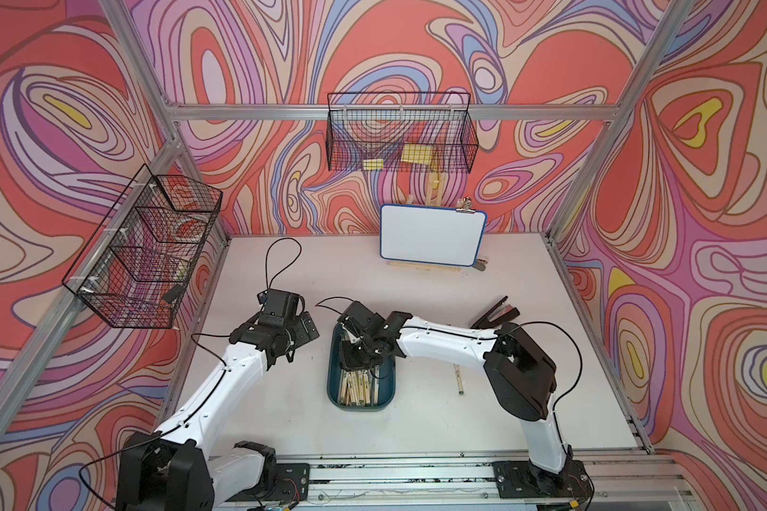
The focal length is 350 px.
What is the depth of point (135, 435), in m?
0.418
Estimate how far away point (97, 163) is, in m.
0.701
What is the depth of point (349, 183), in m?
1.111
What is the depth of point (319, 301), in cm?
82.7
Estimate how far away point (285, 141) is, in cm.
100.3
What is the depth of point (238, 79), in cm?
86.7
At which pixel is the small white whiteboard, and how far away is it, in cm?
(438, 235), 99.9 cm
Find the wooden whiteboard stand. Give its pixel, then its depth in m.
(434, 190), 0.936 m
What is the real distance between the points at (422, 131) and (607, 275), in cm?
66.7
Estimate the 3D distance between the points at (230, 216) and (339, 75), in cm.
60.8
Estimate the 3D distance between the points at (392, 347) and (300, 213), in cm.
70.7
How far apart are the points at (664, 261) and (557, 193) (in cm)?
43.4
